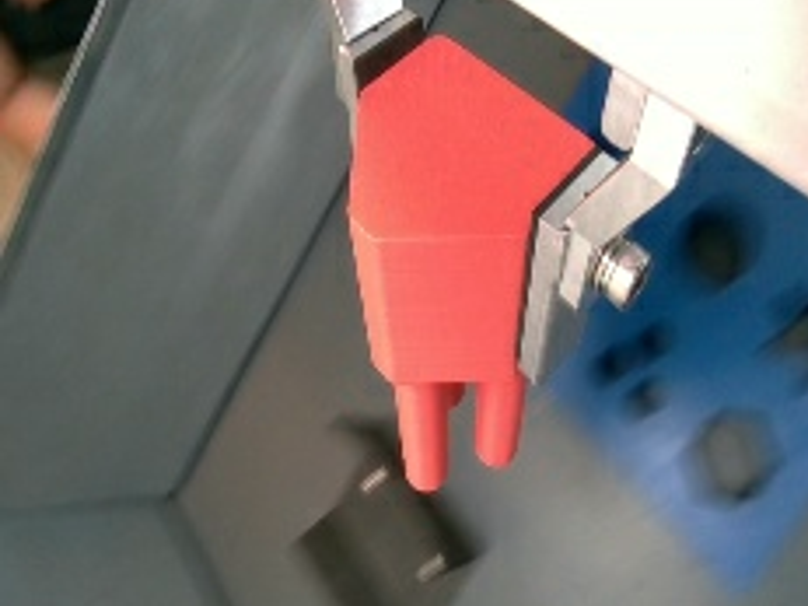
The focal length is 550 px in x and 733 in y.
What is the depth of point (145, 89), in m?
0.464
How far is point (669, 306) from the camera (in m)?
0.340
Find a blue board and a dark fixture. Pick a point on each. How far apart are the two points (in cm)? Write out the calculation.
Blue board: pixel (753, 411), depth: about 31.6 cm
Dark fixture: pixel (386, 562), depth: about 46.0 cm
Difference across the image: about 25.0 cm
Depth difference = 46.0 - 31.6 = 14.4 cm
Distance = sqrt(difference across the image^2 + depth difference^2) = sqrt(25.0^2 + 14.4^2) = 28.9 cm
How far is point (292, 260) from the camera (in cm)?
52.5
